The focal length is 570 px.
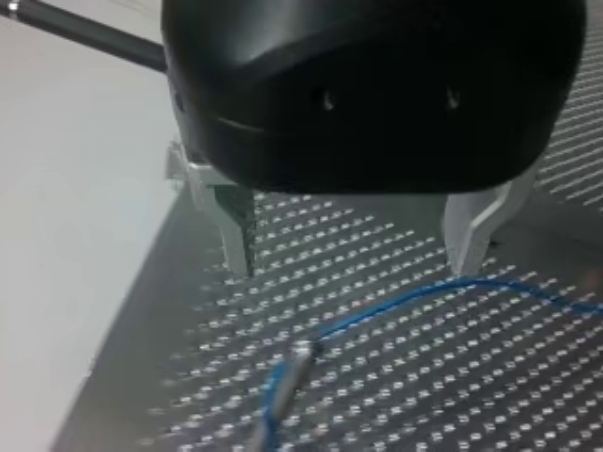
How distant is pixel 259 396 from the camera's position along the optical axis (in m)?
0.381

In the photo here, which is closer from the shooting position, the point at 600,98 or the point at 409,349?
the point at 409,349

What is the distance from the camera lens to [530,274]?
53.0cm

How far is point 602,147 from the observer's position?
717 mm

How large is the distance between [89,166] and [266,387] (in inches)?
9.54

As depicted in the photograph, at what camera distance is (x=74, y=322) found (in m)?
0.382

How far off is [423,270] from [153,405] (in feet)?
0.831

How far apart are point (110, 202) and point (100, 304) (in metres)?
0.100

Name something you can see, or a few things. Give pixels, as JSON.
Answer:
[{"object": "thin post", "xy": [304, 349]}, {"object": "cable", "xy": [428, 292]}]

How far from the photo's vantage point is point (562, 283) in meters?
0.532

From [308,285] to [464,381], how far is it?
140mm

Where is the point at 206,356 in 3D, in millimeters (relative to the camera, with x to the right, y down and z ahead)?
(-65, 90, 389)

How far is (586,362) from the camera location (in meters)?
0.476

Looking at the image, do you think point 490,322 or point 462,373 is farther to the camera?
point 490,322

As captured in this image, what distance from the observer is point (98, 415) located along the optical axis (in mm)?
346

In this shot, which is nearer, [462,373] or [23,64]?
[462,373]

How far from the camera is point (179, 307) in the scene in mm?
410

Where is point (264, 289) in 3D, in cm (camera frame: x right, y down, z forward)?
(-2.8, 4.9, 44.0)
